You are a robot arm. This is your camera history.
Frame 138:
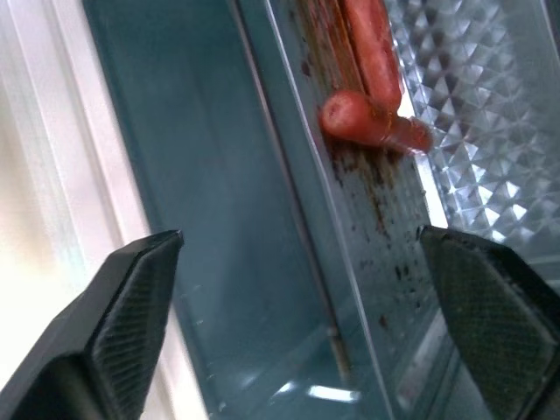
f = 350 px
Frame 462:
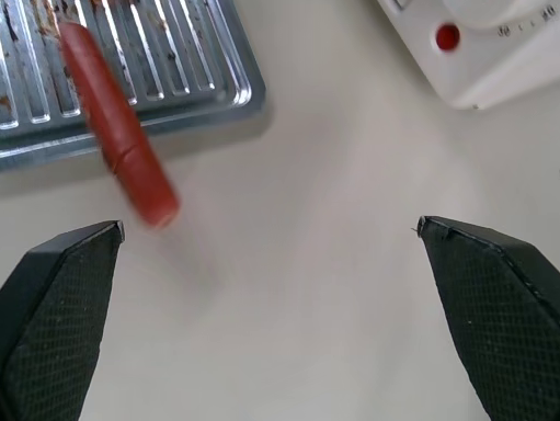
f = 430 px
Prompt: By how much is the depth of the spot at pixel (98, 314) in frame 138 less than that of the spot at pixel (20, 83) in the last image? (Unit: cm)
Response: 11.1 centimeters

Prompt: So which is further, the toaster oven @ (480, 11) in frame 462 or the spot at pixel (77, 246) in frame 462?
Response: the toaster oven @ (480, 11) in frame 462

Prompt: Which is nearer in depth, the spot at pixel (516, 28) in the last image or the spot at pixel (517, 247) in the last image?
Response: the spot at pixel (517, 247) in the last image

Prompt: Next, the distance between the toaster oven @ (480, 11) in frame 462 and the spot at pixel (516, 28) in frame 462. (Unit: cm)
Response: 1.8 centimeters

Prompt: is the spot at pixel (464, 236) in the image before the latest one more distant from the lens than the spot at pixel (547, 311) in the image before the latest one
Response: yes

